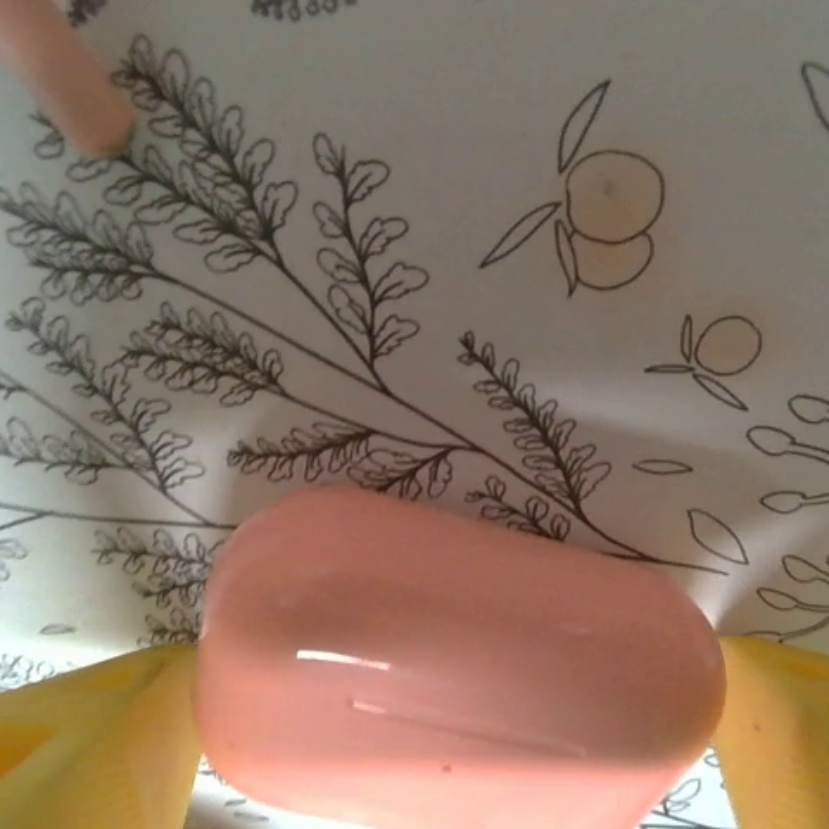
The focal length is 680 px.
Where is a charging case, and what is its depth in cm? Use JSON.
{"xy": [460, 657], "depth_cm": 6.6}
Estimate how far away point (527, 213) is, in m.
0.065
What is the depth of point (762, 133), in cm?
6.1
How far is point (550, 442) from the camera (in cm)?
7.7
